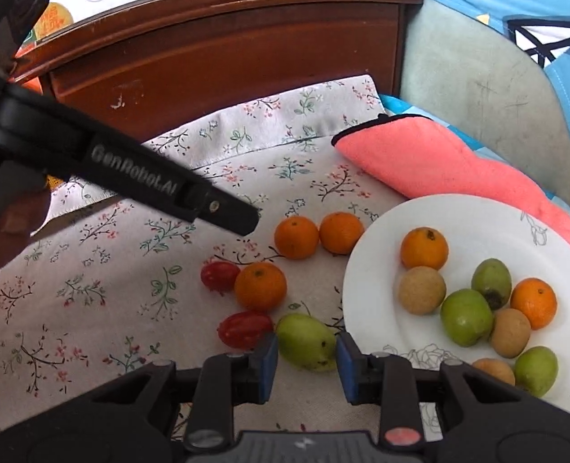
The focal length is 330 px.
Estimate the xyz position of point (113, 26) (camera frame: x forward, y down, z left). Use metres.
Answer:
(0.242, -0.196, 0.162)

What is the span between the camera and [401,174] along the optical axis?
27.3 centimetres

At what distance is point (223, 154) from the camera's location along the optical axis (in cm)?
34.6

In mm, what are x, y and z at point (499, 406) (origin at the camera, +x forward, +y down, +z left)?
(55, 38, -47)

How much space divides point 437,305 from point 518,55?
0.310 metres

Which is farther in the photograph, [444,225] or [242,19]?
[242,19]

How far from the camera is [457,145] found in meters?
0.293

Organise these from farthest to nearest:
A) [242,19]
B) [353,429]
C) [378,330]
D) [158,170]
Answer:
[242,19] → [378,330] → [353,429] → [158,170]

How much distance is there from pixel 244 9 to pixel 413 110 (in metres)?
0.253

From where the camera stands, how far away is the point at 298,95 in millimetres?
371

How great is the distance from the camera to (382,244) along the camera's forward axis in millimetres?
219

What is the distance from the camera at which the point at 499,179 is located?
0.251 meters

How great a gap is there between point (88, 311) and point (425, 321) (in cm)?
23.3

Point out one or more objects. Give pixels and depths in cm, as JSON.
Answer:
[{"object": "white plate", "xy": [555, 247], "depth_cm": 20.3}, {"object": "floral cloth", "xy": [129, 274], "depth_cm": 23.6}, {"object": "loose green fruit", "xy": [306, 341], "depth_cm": 13.5}]

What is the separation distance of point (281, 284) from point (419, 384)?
0.121 m

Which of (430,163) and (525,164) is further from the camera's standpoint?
(525,164)

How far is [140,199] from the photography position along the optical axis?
107 mm

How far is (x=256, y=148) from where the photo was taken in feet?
1.162
